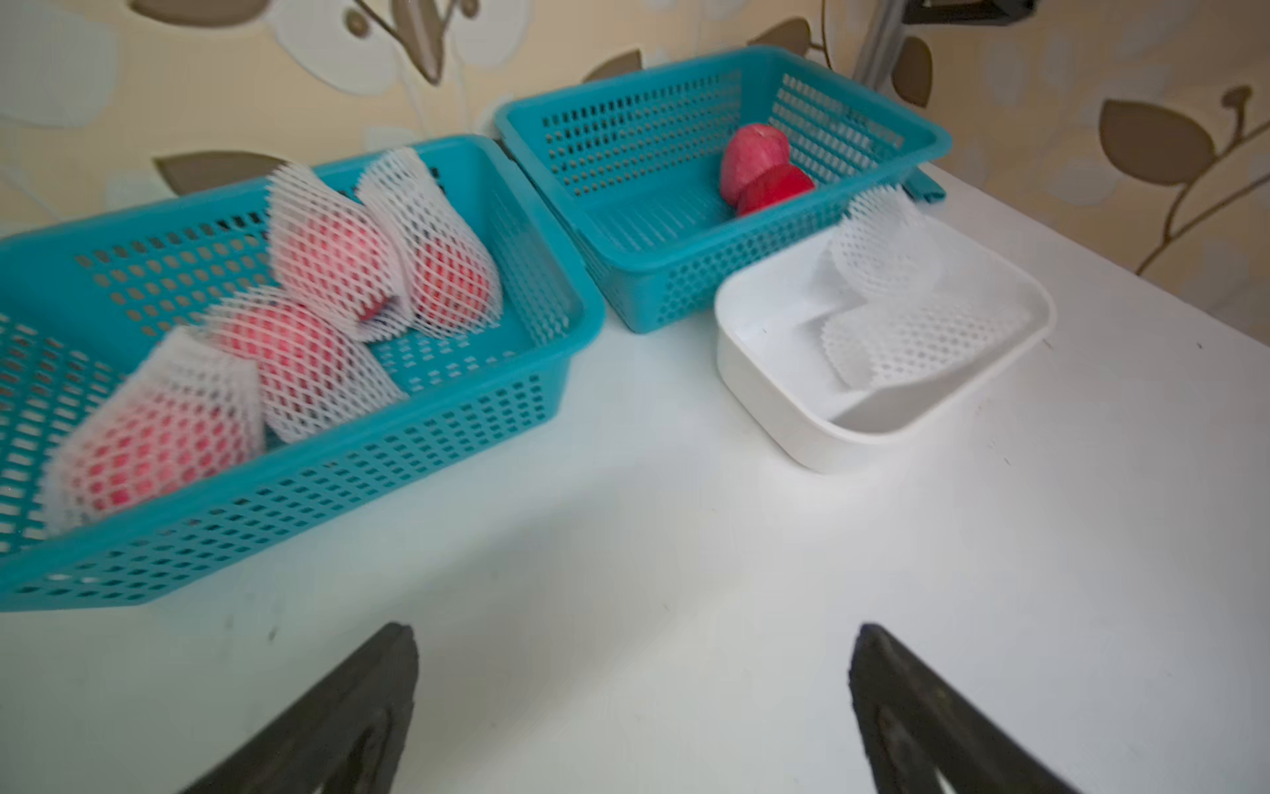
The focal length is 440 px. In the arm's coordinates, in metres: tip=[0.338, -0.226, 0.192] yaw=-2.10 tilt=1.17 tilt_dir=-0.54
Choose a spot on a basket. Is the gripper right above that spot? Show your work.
Basket: pixel (116, 276)
Where the gripper would land: (623, 732)
Offset right in the image ≈ -0.367 m
Offset up in the image ≈ 0.242 m
Image right, in the arm's axes = (cos(yaw), sin(yaw)) = (cos(-2.10), sin(-2.10)) = (-0.505, -0.863)
Image up, in the arm's axes = (-sin(yaw), cos(yaw)) = (0.863, -0.505)
Move = offset right * image right + offset up * image up = -0.367 * (-0.505, -0.863) + 0.242 * (0.863, -0.505) = (0.394, 0.195) m
Target = tip + move = (0.338, -0.226) + (0.394, 0.195) = (0.732, -0.031) m
Length of the move = sqrt(0.394^2 + 0.195^2) = 0.440 m
Lined up (within 0.02 m)? 0.440 >= 0.02, so no
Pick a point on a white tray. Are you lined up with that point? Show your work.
White tray: pixel (782, 359)
Where the gripper would land: (623, 732)
Offset right in the image ≈ 0.132 m
Offset up in the image ≈ 0.242 m
Image right, in the arm's axes = (cos(yaw), sin(yaw)) = (cos(-2.10), sin(-2.10)) = (-0.505, -0.863)
Image up, in the arm's axes = (-sin(yaw), cos(yaw)) = (0.863, -0.505)
Move = offset right * image right + offset up * image up = 0.132 * (-0.505, -0.863) + 0.242 * (0.863, -0.505) = (0.142, -0.236) m
Target = tip + move = (0.338, -0.226) + (0.142, -0.236) = (0.480, -0.462) m
Length of the move = sqrt(0.142^2 + (-0.236)^2) = 0.275 m
Lined up (within 0.02 m)? 0.275 >= 0.02, so no
